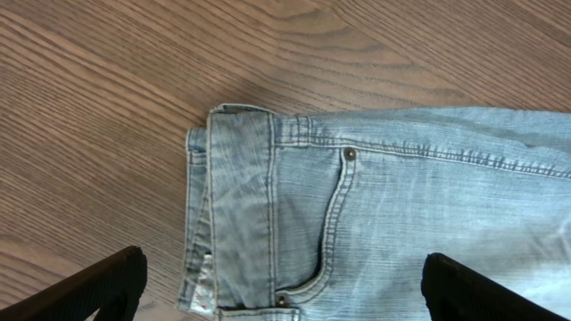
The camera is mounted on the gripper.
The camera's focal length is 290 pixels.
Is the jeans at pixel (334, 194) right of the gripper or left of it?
Right, judging by the image.
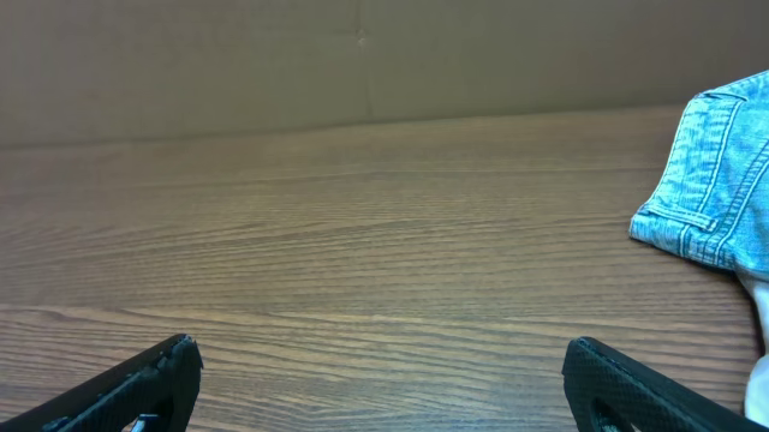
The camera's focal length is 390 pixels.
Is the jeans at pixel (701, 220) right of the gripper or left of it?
Right, judging by the image.
